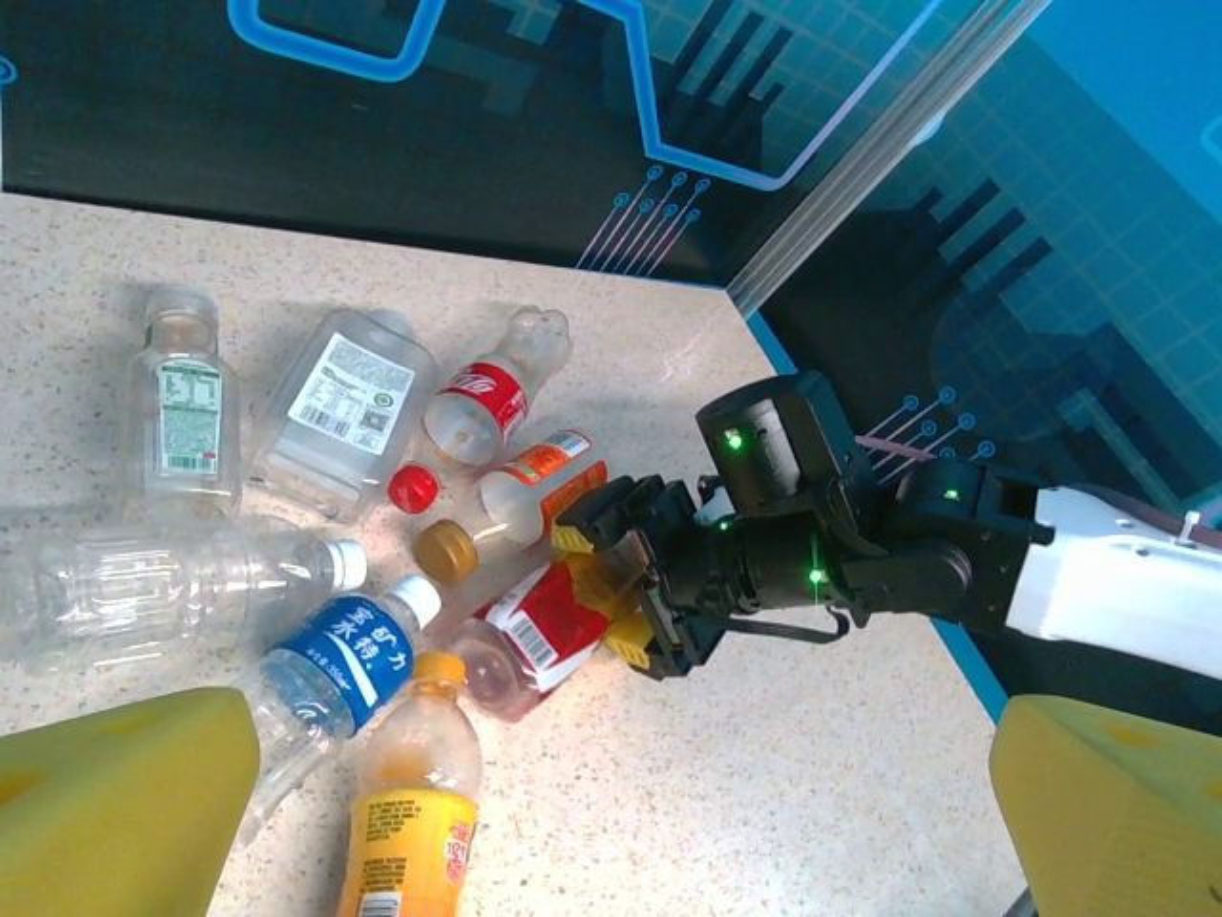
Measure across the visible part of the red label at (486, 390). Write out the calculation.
Real size: about 5.6 cm
Opposite edges: (461, 371), (521, 417)
Size in the image = sqrt((521 - 461)^2 + (417 - 371)^2) = 76 px
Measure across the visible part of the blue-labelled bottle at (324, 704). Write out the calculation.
Real size: about 5.8 cm
Opposite edges: (272, 651), (354, 734)
Size in the image = sqrt((354 - 272)^2 + (734 - 651)^2) = 117 px
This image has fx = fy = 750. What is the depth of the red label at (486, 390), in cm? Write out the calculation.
Distance = focal length * real size / size in the image = 750 * 5.6 / 76 = 55.3 cm
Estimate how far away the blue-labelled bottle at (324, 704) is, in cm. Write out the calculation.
Distance = focal length * real size / size in the image = 750 * 5.8 / 117 = 37.2 cm
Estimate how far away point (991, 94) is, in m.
0.765
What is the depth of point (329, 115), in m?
0.544
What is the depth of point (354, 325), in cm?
51.1
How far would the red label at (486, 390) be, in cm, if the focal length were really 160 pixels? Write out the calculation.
Distance = focal length * real size / size in the image = 160 * 5.6 / 76 = 11.8 cm
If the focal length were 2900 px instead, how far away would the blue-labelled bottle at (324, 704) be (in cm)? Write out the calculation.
Distance = focal length * real size / size in the image = 2900 * 5.8 / 117 = 143.8 cm
